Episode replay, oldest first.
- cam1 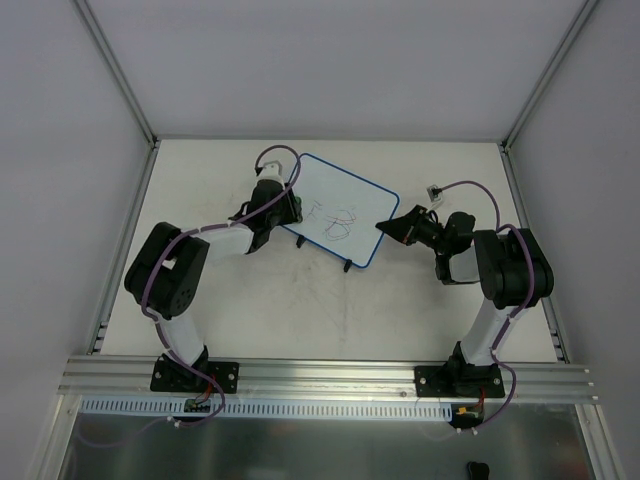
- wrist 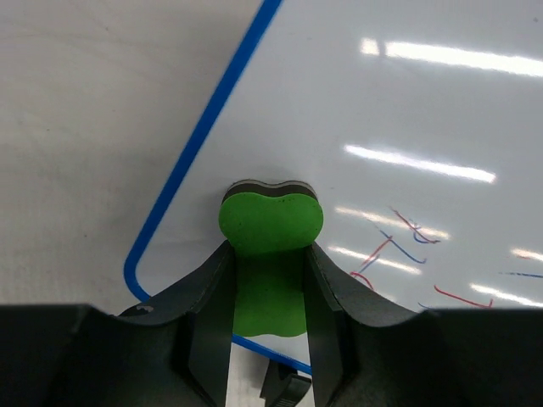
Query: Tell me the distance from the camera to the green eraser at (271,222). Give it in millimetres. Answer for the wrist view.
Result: 127
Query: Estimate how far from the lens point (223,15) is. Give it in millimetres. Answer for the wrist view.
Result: 217
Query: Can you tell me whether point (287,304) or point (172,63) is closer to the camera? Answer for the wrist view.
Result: point (287,304)
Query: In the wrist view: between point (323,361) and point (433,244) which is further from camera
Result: point (433,244)
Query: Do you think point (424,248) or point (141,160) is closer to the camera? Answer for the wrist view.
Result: point (424,248)
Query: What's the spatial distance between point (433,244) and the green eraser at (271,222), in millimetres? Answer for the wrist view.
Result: 76
